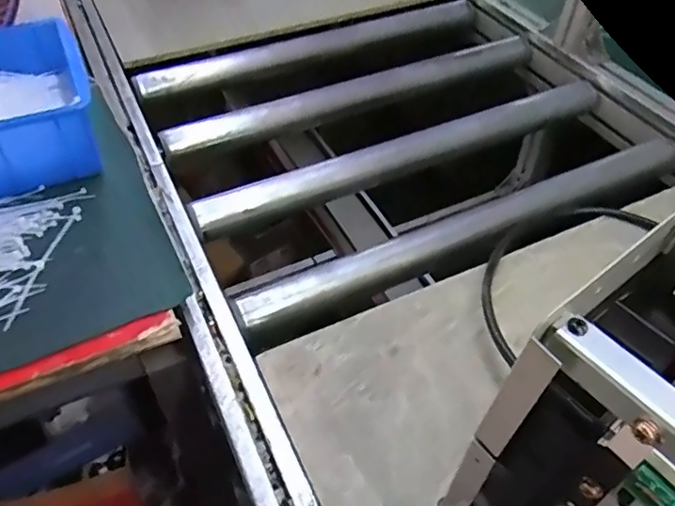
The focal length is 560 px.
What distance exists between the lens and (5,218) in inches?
21.14

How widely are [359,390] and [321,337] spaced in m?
0.062

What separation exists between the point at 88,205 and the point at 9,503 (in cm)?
41.5

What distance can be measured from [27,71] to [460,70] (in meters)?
0.576

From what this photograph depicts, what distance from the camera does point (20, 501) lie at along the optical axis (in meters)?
0.706

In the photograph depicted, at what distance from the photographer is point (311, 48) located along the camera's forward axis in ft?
2.876

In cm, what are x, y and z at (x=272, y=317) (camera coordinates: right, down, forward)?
(-6.3, 6.2, 54.5)

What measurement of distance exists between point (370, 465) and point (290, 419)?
0.072 meters

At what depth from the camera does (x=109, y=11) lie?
1015mm

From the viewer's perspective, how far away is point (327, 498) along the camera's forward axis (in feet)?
1.326

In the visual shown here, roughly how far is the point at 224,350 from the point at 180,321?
0.046m

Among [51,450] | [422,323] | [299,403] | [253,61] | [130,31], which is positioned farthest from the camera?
[130,31]

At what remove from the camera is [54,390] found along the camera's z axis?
1.513 ft

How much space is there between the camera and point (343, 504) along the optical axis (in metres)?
0.401

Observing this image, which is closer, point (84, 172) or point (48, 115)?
point (48, 115)

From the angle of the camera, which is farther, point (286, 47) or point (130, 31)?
point (130, 31)

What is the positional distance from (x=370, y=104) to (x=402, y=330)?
426 millimetres

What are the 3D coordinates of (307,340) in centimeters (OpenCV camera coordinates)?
(-2.6, 7.7, 49.4)

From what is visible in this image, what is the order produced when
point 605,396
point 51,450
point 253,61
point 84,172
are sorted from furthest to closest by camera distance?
point 253,61 > point 51,450 > point 84,172 > point 605,396

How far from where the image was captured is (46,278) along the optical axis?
504mm

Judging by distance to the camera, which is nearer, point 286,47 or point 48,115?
point 48,115

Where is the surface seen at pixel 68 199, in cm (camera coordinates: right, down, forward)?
(-27.3, -5.4, 57.0)

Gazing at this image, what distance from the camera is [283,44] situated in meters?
0.873
